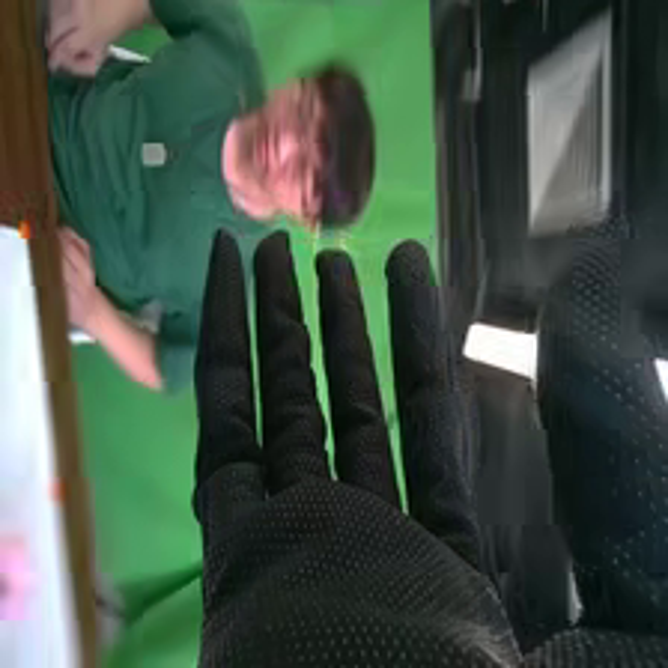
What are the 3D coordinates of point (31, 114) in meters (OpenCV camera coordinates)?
(-0.329, -0.131, 0.359)

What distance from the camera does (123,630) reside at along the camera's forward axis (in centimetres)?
131.8

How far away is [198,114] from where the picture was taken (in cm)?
76.6

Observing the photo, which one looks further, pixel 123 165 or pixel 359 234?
pixel 359 234

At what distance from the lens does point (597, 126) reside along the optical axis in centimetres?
171.9

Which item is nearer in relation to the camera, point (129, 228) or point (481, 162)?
point (129, 228)

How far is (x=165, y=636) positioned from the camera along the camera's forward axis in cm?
134.8

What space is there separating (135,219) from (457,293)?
2.82m

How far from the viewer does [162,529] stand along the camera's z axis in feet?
4.33

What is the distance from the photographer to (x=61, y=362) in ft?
1.25

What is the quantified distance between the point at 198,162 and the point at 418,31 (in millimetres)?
1154

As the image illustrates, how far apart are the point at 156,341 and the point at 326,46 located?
95.0cm

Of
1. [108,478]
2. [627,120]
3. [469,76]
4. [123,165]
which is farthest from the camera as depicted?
[469,76]

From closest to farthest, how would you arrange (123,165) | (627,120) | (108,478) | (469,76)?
(123,165), (108,478), (627,120), (469,76)

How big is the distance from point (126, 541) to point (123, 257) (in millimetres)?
834

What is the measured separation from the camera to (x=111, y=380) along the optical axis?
1.28m

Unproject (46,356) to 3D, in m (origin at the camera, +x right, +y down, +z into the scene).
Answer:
(-0.309, 0.015, 0.354)

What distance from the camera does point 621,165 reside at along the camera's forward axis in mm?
1806

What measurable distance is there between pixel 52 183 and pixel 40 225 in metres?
0.04

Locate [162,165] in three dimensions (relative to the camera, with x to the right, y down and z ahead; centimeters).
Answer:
(-39.4, -21.1, 75.6)

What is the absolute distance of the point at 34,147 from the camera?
361 mm

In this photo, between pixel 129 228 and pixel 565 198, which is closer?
pixel 129 228

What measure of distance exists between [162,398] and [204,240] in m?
0.69
